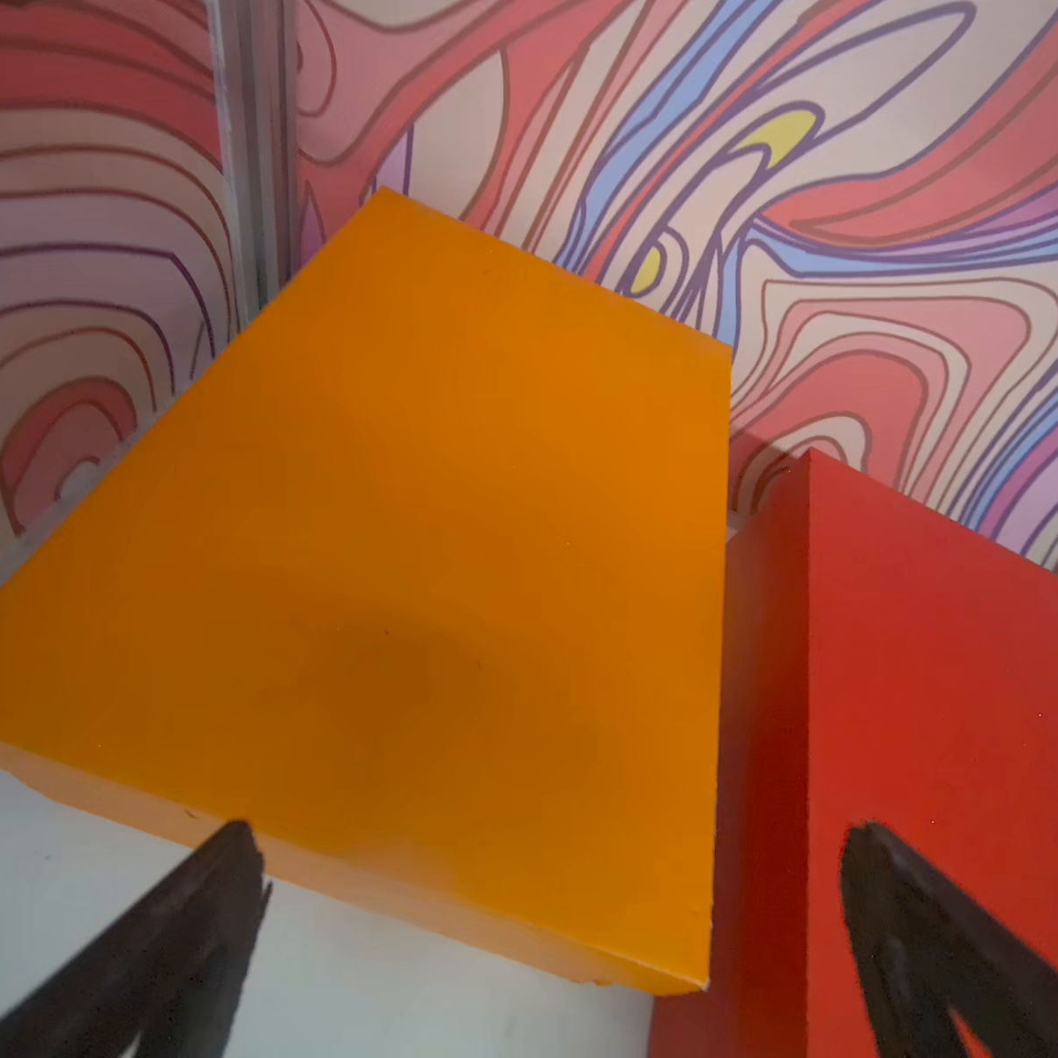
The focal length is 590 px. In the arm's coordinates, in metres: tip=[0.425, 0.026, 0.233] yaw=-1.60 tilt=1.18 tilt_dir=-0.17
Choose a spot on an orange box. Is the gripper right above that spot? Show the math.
Orange box: at (368, 622)
Spot straight below the gripper: (375, 972)
Gap right in the picture ≈ -0.034 m
Gap up in the picture ≈ 0.089 m
Picture right, in the arm's axes = (cos(yaw), sin(yaw)) = (cos(-1.60), sin(-1.60)) = (-0.029, -1.000)
Picture up, in the arm's axes = (-sin(yaw), cos(yaw)) = (1.000, -0.029)
Move = gap right × picture right + gap up × picture up = -0.034 × (-0.029, -1.000) + 0.089 × (1.000, -0.029) = (0.090, 0.031) m
New position = tip + move = (0.425, 0.026) + (0.090, 0.031) = (0.515, 0.057) m
Distance to move = √(0.090² + 0.031²) = 0.095 m
Lined up (within 0.02 m)? 0.095 ≥ 0.02, so no
